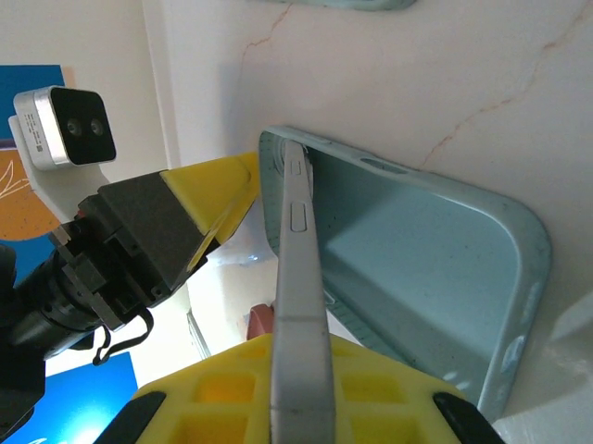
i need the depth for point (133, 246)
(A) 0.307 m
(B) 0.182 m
B
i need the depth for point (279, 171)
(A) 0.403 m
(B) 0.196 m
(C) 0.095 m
B
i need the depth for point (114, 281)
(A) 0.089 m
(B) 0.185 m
B
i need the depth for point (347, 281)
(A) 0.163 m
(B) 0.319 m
A
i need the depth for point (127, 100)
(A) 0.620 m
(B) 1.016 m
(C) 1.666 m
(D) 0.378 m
A
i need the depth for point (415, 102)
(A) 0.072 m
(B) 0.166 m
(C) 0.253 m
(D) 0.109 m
D
